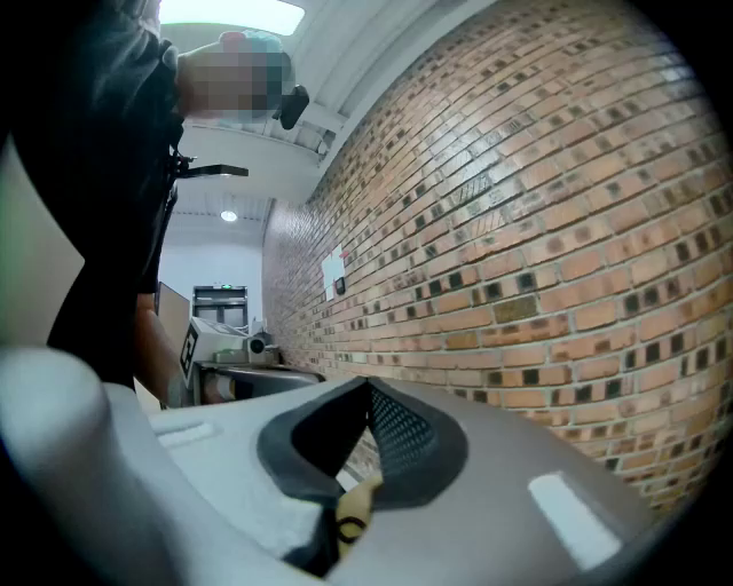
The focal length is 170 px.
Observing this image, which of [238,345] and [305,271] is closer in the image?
[238,345]

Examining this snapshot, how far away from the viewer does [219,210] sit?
4271 mm

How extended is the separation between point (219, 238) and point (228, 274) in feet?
4.320

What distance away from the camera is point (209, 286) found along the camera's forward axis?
4404mm

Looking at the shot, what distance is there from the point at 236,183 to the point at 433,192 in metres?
1.818

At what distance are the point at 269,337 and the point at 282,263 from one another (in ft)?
6.349

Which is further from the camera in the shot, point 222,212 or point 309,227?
point 222,212

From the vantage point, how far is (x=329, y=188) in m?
1.239

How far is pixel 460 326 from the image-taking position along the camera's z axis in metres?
0.488

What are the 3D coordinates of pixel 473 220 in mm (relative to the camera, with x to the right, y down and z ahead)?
(315, -218, 450)

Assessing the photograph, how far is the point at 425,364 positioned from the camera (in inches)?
23.06

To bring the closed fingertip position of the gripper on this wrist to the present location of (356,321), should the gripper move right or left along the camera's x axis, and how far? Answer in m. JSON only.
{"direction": "left", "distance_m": 0.058}

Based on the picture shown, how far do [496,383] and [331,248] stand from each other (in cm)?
113.7

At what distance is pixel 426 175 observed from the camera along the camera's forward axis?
56.8cm

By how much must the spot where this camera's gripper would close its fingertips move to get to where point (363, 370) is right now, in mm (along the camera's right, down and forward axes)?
(-20, 362, 771)

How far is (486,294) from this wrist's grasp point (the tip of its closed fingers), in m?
0.470

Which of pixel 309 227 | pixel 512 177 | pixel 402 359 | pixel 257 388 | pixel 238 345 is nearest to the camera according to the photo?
pixel 257 388

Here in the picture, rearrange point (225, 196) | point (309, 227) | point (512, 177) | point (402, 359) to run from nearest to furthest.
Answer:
point (512, 177) < point (402, 359) < point (309, 227) < point (225, 196)

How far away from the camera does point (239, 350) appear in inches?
6.17

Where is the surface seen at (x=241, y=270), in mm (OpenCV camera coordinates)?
(-4274, -745, 5003)

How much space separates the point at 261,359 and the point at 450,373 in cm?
54.8

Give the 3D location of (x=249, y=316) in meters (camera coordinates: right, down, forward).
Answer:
(-3.921, 0.776, 4.986)

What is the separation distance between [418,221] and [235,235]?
6710 mm

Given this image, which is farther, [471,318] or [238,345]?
[471,318]

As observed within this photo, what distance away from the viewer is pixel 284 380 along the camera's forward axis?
11.6 cm

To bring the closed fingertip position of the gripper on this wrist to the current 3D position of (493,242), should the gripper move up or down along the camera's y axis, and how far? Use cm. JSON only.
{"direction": "up", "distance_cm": 19.4}

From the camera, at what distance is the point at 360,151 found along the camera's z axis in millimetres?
915
